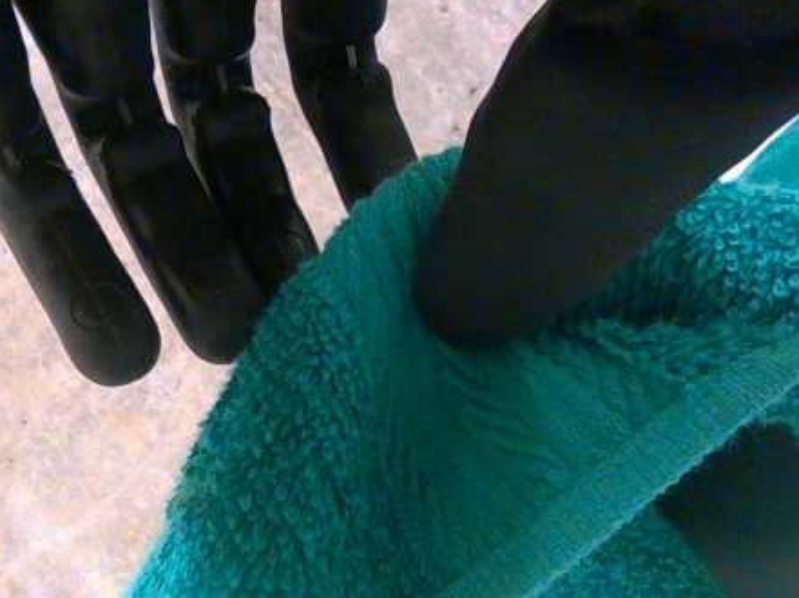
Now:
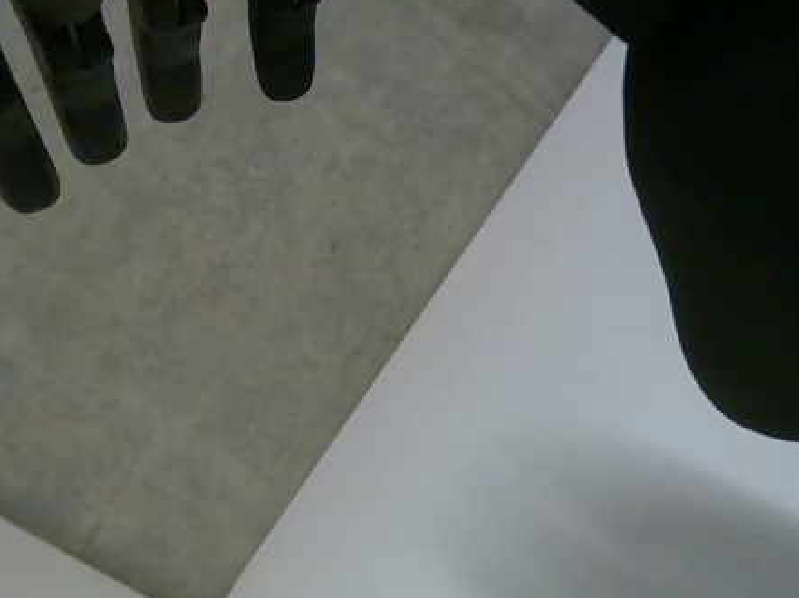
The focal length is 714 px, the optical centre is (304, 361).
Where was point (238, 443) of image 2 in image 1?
[115, 563]
